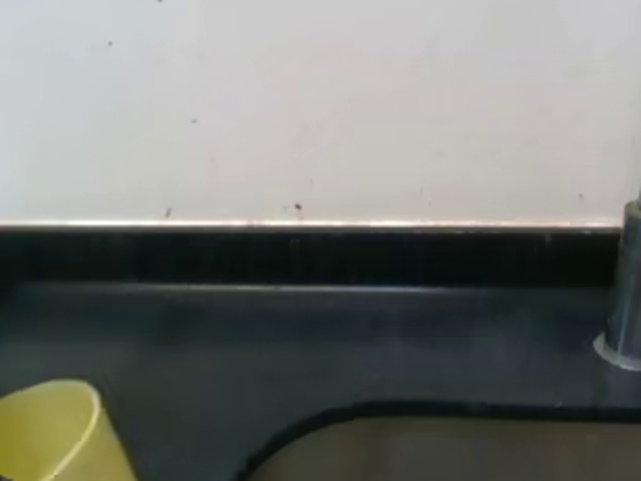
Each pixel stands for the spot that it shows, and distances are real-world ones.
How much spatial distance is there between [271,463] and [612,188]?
11.07 inches

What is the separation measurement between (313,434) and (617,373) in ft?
0.522

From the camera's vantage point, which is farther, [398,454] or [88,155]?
[88,155]

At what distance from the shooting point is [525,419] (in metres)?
0.313

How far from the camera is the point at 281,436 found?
0.310m

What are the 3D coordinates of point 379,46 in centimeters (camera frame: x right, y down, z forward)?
(3.7, -11.8, 42.4)

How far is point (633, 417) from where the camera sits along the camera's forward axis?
1.012 feet

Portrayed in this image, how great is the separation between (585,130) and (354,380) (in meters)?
0.217

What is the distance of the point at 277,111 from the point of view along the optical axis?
1.467 feet

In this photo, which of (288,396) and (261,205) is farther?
(261,205)

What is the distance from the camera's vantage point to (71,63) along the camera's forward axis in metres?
0.456

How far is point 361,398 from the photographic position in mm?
334

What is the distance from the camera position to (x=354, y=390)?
340mm

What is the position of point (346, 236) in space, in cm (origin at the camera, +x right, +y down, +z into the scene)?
(1.7, -0.2, 44.3)

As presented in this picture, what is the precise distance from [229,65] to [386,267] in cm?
16.2

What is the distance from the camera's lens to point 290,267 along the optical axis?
45.6 centimetres

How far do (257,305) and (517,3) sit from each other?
24.0 cm

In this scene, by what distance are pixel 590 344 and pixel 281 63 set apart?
0.822ft

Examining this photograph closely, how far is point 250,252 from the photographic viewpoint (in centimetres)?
45.9

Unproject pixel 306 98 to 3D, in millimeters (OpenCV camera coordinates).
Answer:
(-8, -89, 441)
